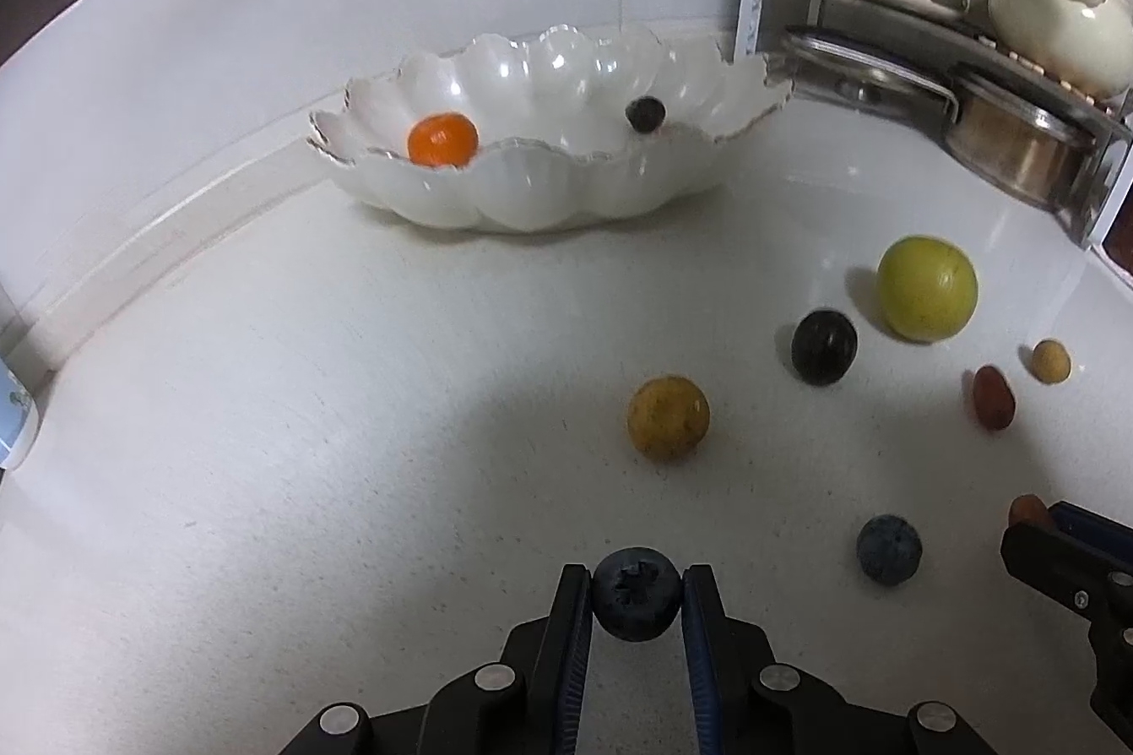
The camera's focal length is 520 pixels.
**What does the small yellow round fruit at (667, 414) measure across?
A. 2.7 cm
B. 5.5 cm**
A

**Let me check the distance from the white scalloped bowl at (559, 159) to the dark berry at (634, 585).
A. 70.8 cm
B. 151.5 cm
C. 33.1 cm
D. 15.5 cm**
D

